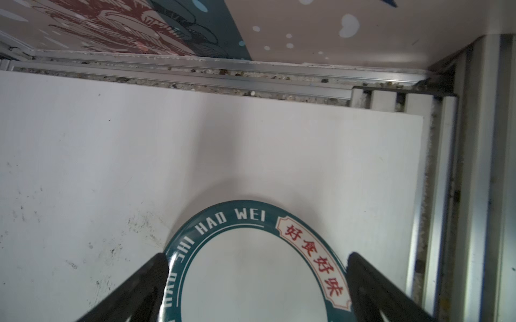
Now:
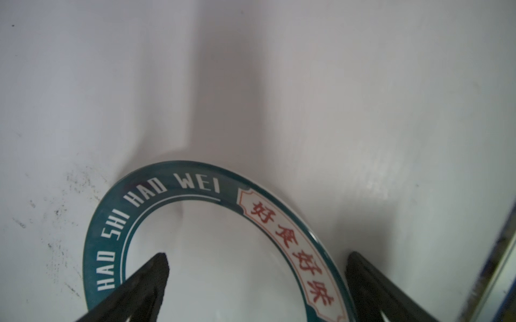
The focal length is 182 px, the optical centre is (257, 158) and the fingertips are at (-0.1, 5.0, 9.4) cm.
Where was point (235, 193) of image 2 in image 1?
[276, 220]
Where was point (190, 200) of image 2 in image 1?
[241, 228]
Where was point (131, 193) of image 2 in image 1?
[200, 224]
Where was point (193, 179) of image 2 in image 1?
[247, 212]
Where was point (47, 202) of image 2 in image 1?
[105, 242]
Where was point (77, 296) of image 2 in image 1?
out of view
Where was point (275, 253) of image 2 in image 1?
[302, 262]
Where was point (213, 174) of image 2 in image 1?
[262, 208]
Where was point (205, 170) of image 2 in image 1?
[257, 205]
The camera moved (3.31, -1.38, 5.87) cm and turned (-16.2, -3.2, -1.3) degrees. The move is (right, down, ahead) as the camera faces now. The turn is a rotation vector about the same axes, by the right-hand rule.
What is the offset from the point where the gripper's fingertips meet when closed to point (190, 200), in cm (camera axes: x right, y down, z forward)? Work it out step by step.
In image 1: (241, 228)
Lens distortion: small
Without the rotation = (241, 228) rotated by (16.2, 3.2, 1.3) degrees = (251, 173)
Shift in x = 251 - 190 = 61 px
Pixels from centre = 251 - 257 = -6 px
Depth = (focal length * move right - pixels from centre * move ahead) / shift = (182 * 3.31 - (-6) * 5.87) / 61 = (602.42 - (-35.22)) / 61 = 637.64 / 61 = 10.5 cm
Right of the camera = (x - centre x) * depth / focal length = (190 - 257) * 10.5 / 182 = -3.9 cm
Down from the camera = (y - centre y) * depth / focal length = (200 - 158) * 10.5 / 182 = 2.4 cm
From the fingertips = (right, down, depth) - fingertips = (-3.9, 2.4, 10.5) - (-0.1, 5.0, 9.4) = (-3.8, -2.6, 1.1) cm
Between the fingers? no
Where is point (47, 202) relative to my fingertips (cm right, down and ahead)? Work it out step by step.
In image 1: (105, 242)
Lens distortion: small
Without the rotation = (105, 242) rotated by (16.2, 3.2, 1.3) degrees = (131, 180)
Shift in x = 131 - 47 = 84 px
Pixels from centre = 131 - 257 = -126 px
Depth = (focal length * move right - pixels from centre * move ahead) / shift = (182 * 3.31 - (-126) * 5.87) / 84 = (602.42 - (-739.62)) / 84 = 1342.04 / 84 = 16.0 cm
Right of the camera ≈ -18.5 cm
Down from the camera ≈ 3.6 cm
From the fingertips = (right, down, depth) - fingertips = (-18.5, 3.6, 16.0) - (-0.1, 5.0, 9.4) = (-18.4, -1.4, 6.6) cm
Between the fingers? no
